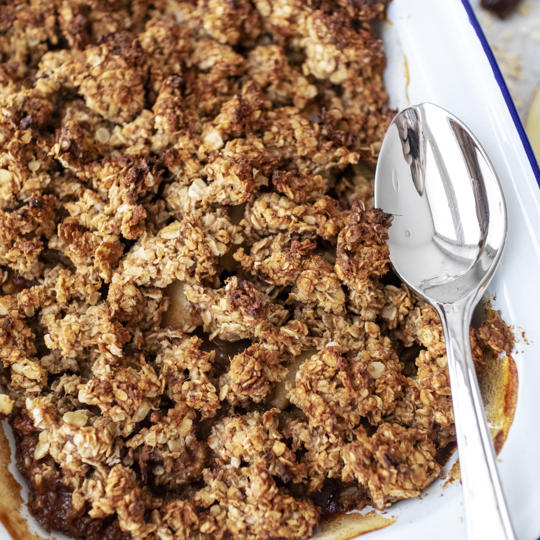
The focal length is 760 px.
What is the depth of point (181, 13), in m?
0.287
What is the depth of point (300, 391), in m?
0.231
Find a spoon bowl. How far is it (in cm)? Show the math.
Location: (439, 205)
Endpoints: (418, 105), (459, 299)
Size in the image = √((459 - 418)² + (299 - 105)²) = 198 px
True size ≈ 6.5 cm
Distance = focal length · true size / size in the image = 760 · 6.5 / 198 = 24.9 cm
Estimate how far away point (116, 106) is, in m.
0.261
